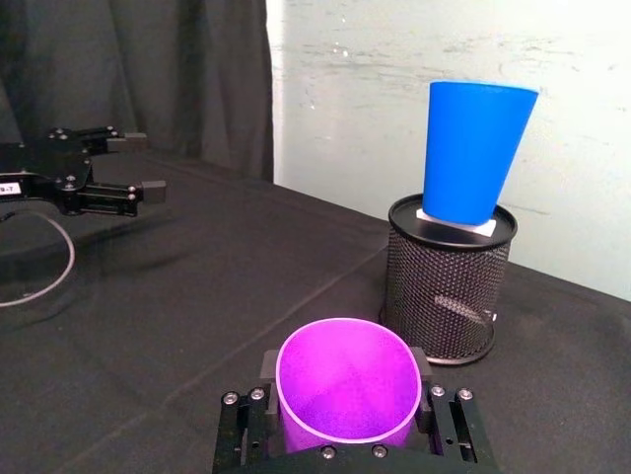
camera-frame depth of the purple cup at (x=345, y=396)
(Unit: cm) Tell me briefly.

16.9 cm.

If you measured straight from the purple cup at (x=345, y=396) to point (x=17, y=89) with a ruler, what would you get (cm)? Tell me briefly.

They're about 73.7 cm apart.

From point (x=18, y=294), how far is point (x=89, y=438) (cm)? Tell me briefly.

About 18.8 cm apart.

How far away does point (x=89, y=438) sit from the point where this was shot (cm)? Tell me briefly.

Somewhere near 21.7 cm.

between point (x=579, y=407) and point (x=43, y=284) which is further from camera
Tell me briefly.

Point (x=43, y=284) is more distant.

